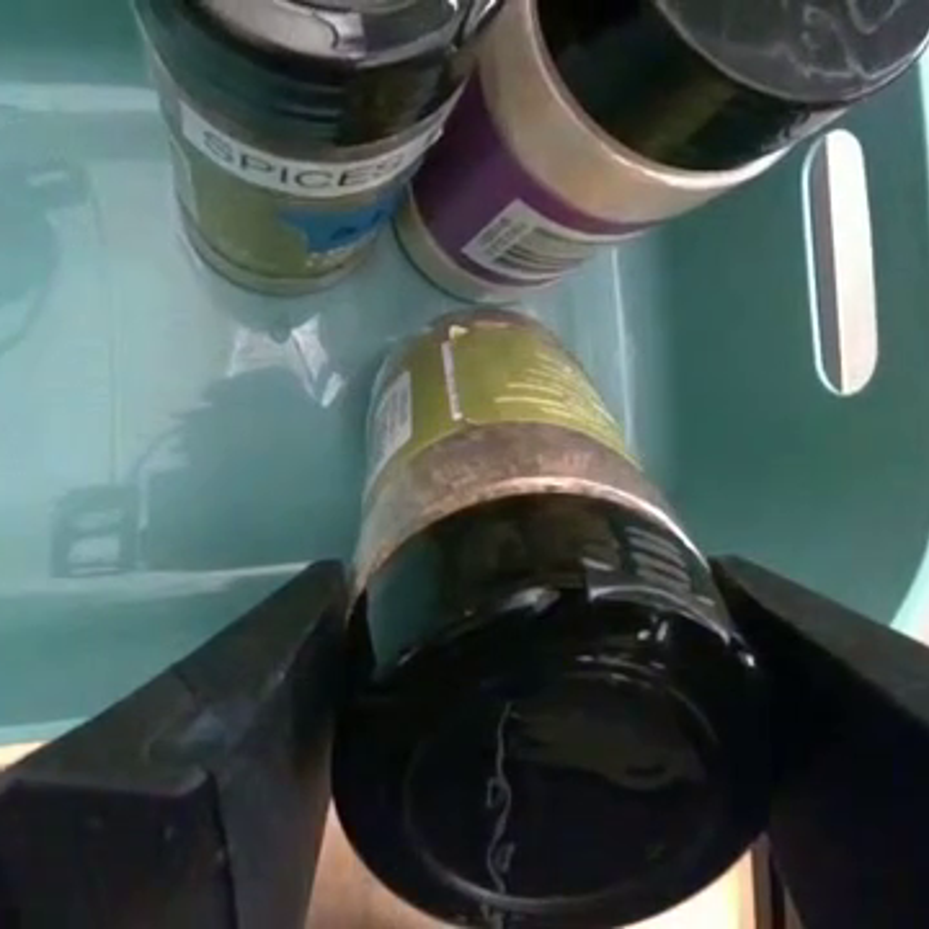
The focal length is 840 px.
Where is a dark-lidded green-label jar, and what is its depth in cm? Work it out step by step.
Position in the image: (514, 569)
Opposite edges: (352, 620), (731, 620)
Apparent size = 731 - 352 = 379 px
Real size ≈ 3.8 cm
Distance from the camera = focal length * real size / apparent size = 840 * 3.8 / 379 = 8.4 cm
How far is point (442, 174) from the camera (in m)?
0.16
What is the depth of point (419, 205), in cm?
17.4
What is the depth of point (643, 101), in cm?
10.3
